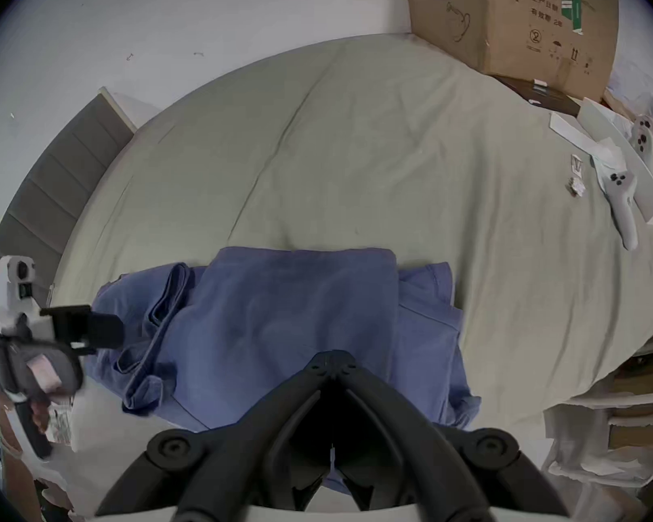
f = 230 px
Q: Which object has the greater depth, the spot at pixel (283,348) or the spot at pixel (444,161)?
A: spot at pixel (444,161)
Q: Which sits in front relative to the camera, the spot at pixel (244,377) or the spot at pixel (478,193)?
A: spot at pixel (244,377)
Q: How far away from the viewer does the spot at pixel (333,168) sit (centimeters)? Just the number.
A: 24.8
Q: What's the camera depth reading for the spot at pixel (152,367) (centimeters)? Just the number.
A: 16.1
